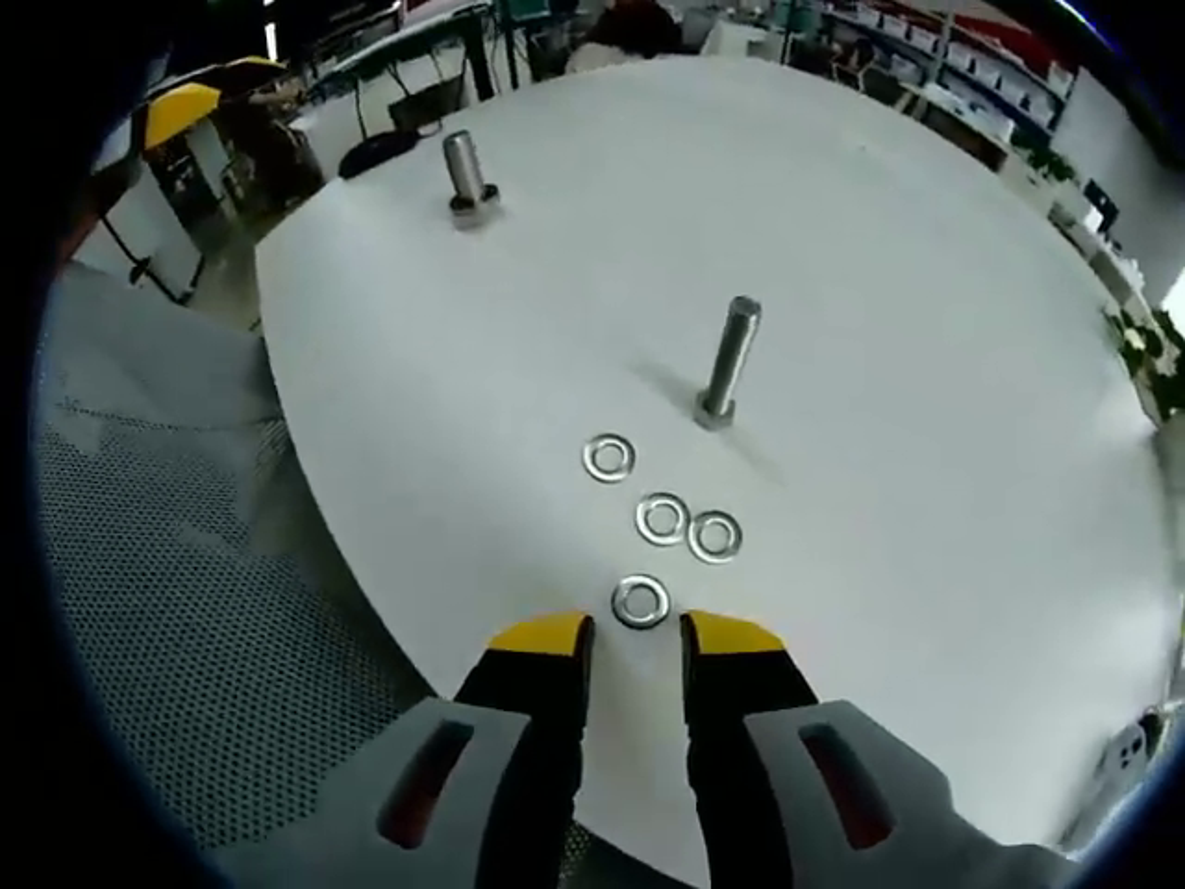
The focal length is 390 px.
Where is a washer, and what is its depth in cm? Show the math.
Pixel: (639, 582)
Edges: (611, 601), (669, 601)
Span in pixels = 669 − 611 = 58 px
True span ≈ 2.0 cm
Distance = focal length × true span ÷ span in pixels = 390 × 2.0 ÷ 58 = 13.4 cm
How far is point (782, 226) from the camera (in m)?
0.217
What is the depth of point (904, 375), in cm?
16.6
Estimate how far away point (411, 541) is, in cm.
13.8
